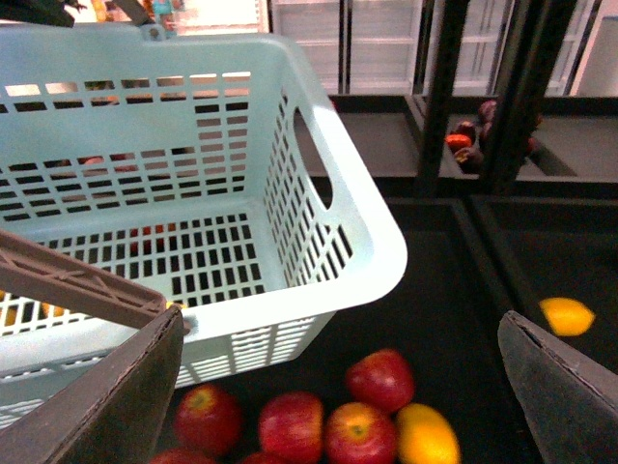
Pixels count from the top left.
Relative to my fingers, the lemon at <417, 439> is on my right.
Judging by the wrist camera, the tool tip reaches alignment with the lemon at <417, 439> by moving down.
The forward offset of the lemon at <417, 439> from the gripper's fingertips along the gripper's pointing direction is 15.4 cm.
